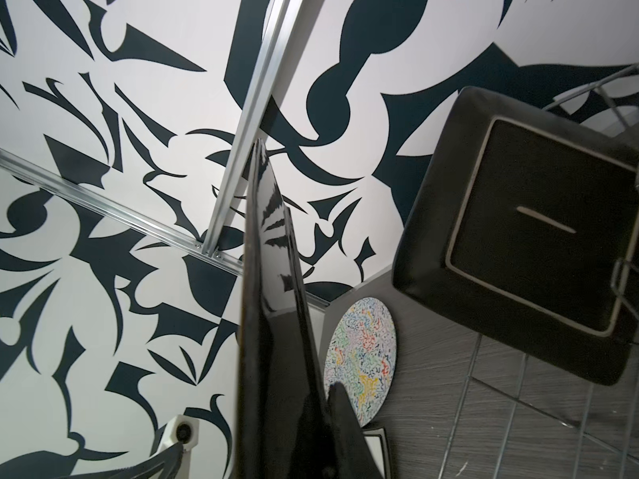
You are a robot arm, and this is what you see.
**What is the depth value of point <318, 169>?**
The depth is 514 mm.

**What is the depth value of point <380, 189>?**
The depth is 518 mm.

**What is the depth value of point <112, 151>?**
The depth is 561 mm.

**What is the depth value of point <416, 272>?**
The depth is 228 mm.

